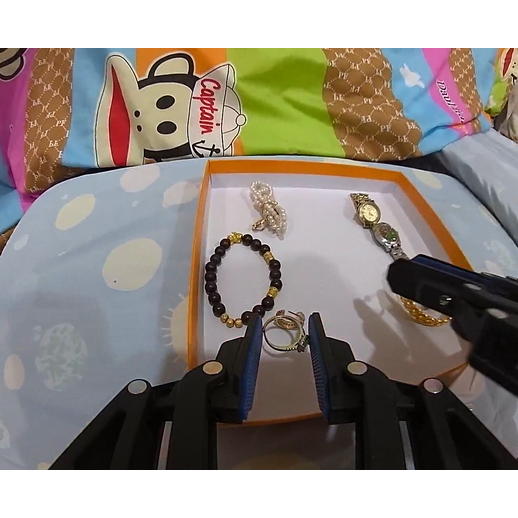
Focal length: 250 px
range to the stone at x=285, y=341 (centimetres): 14.6
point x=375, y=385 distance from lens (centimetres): 6.5
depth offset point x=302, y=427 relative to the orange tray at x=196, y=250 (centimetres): -4.3
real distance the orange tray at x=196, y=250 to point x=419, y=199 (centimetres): 21.3
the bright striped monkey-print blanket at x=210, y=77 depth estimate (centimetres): 27.8
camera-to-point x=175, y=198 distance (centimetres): 22.5
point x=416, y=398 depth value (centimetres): 6.1
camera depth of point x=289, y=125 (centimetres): 33.1
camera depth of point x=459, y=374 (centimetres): 12.4
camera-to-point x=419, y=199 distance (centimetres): 21.1
